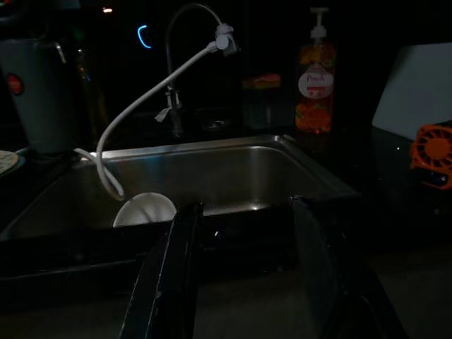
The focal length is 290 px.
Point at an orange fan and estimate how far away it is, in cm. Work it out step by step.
Location: (432, 145)
Opposite edges: (431, 125), (431, 186)
Size in pixels = 186 - 125 = 61 px
Real size ≈ 8.2 cm
Depth = focal length × real size / size in pixels = 290 × 8.2 / 61 = 39.0 cm
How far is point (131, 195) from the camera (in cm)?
71.1
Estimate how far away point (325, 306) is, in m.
0.074
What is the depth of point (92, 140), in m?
0.713
